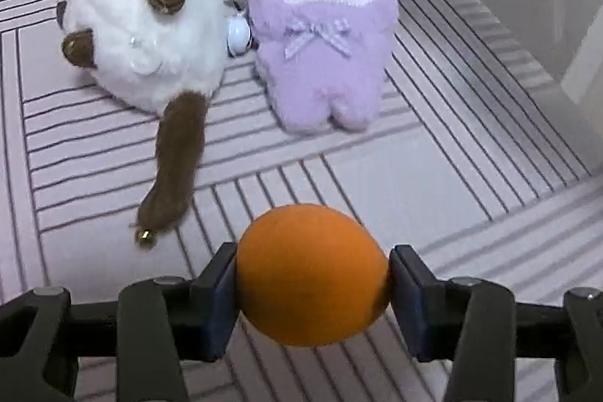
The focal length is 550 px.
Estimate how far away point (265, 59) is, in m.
0.25
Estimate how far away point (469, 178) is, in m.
0.25
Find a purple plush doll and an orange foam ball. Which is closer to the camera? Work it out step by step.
Purple plush doll: at (324, 19), depth ≈ 25.4 cm
Orange foam ball: at (312, 273), depth ≈ 12.5 cm
Compare the depths: 12.5 < 25.4
Closer to the camera: orange foam ball
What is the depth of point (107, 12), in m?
0.21
